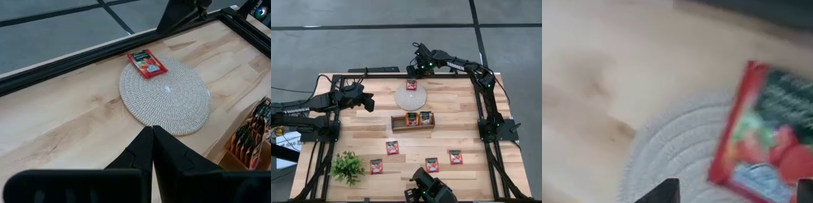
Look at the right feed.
Depth check: which is nearer the camera, the surface at x=554, y=62 or the surface at x=761, y=109?
Answer:
The closer one is the surface at x=761, y=109.
camera to the red sachet located at x=791, y=143 distance pls
Answer:
Around 163 mm.
how far away is the surface at x=604, y=68 from the camera in this shot
Answer:
The camera is 256 mm from the surface at x=604, y=68.
The surface at x=557, y=133 closer than the surface at x=619, y=46? Reply YES or NO.
Answer:
NO.
What's the distance to the surface at x=543, y=129 from the camera position?
Answer:
Looks like 308 mm.
Let me know the depth of the surface at x=550, y=103.
Answer:
The depth is 298 mm.
